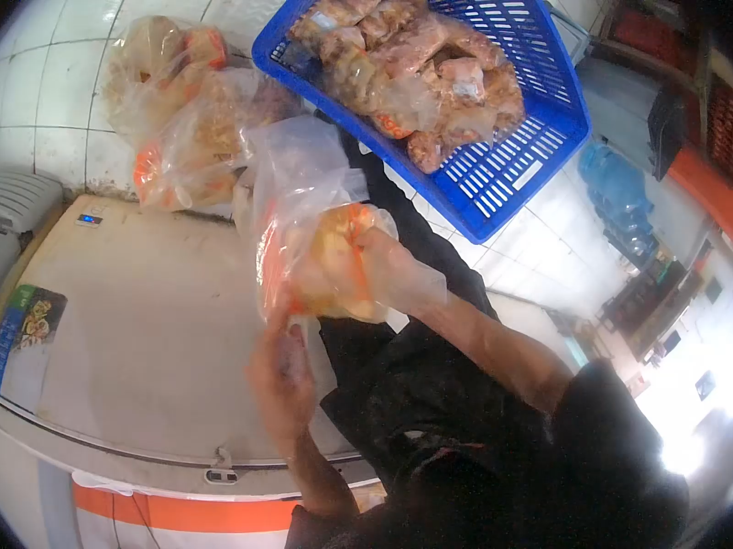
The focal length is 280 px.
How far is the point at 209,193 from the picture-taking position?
73.4 centimetres

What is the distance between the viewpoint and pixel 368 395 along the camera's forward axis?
1.511ft

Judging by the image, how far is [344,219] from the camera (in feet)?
1.16

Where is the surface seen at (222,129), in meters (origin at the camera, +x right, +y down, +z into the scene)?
(-0.313, -0.319, 0.496)

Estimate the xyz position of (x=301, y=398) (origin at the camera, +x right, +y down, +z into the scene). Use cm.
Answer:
(-6.6, 12.6, 26.2)

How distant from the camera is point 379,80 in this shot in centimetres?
55.9

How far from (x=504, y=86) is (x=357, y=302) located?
2.579 ft

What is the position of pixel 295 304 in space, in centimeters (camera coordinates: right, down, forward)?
(-7.5, 3.2, 29.0)

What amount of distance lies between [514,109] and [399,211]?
0.51m

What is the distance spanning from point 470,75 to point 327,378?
867 mm

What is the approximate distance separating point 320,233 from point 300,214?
4.0 centimetres

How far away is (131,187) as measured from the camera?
26.54 inches

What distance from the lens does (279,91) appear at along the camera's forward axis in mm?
530

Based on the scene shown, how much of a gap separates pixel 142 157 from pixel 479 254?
1627 millimetres

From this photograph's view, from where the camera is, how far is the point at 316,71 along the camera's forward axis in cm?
54.4

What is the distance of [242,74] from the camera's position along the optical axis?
1.488ft

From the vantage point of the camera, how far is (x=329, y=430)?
531mm
